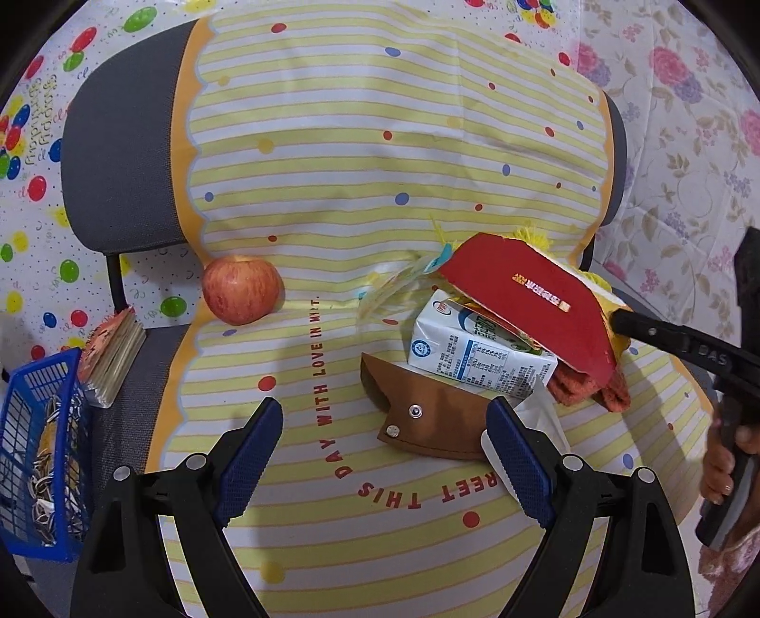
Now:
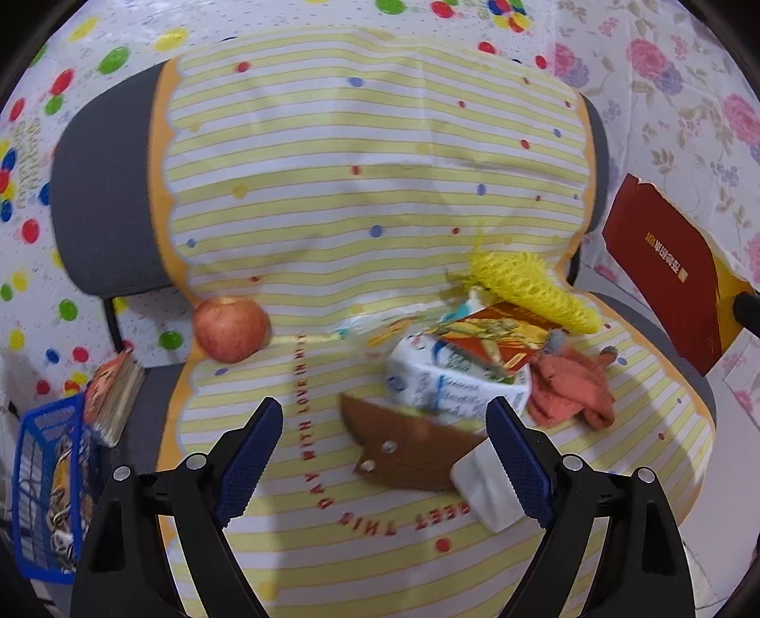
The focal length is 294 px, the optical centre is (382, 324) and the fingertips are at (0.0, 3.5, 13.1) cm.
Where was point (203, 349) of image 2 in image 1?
[211, 309]
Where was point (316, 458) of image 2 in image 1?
[332, 423]
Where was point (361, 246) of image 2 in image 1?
[385, 213]
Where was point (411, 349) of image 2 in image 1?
[436, 314]
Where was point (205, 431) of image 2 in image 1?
[209, 393]
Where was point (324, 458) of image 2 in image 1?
[342, 424]
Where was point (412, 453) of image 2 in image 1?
[438, 421]
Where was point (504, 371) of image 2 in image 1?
[530, 343]
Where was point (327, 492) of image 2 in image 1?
[345, 460]
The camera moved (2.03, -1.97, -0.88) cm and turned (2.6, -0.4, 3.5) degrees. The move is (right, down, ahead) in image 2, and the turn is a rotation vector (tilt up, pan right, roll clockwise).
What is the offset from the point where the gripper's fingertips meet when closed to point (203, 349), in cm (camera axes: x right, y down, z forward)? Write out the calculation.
In image 1: (211, 309)
Lens distortion: too large to triangulate
Depth ≈ 26.0 cm
Right of the camera ≈ -18.3 cm
Down from the camera ≈ 2.6 cm
From the fingertips = (right, down, depth) − fingertips = (-18.3, 2.6, 26.0) − (0.0, 3.5, 13.1) = (-18.3, -0.9, 12.9) cm
Between the fingers? no
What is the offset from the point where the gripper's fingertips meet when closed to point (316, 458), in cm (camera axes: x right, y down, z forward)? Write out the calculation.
In image 1: (332, 423)
Lens distortion: too large to triangulate
Depth ≈ 19.0 cm
Right of the camera ≈ -4.7 cm
Down from the camera ≈ 9.6 cm
From the fingertips = (right, down, depth) − fingertips = (-4.7, 9.6, 19.0) − (0.0, 3.5, 13.1) = (-4.7, 6.1, 5.9) cm
Between the fingers? no
